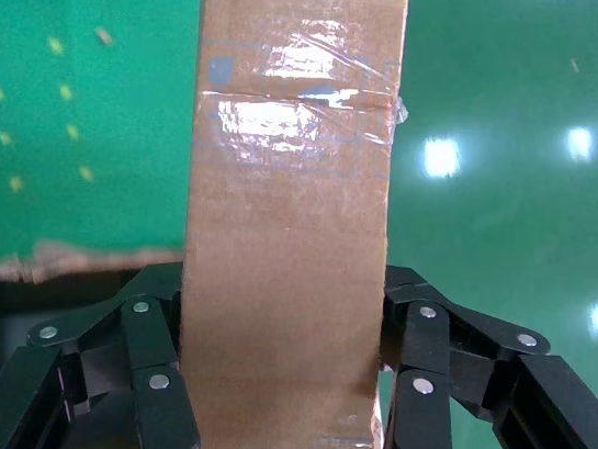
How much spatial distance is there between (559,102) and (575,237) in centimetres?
22.3

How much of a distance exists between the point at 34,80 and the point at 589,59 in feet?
2.84

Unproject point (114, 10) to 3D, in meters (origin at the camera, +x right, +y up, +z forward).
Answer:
(-0.222, 0.258, 0.558)

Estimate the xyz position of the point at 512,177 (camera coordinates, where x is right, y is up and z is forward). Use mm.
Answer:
(334, 74, 794)

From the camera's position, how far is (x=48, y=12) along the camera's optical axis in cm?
52.7

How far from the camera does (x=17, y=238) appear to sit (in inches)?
19.76

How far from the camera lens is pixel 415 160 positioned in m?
0.73

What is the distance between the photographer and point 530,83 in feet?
2.67

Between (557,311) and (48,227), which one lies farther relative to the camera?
(557,311)

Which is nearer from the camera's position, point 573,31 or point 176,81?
point 176,81

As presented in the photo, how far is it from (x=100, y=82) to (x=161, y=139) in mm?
97

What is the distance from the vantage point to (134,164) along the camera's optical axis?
0.56m

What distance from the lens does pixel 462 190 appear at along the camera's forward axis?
759 mm

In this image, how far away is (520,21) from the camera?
2.673 feet

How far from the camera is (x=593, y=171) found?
852 millimetres

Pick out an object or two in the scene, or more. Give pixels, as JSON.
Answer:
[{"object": "cardboard box", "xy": [288, 186]}]

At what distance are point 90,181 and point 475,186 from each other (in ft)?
1.84
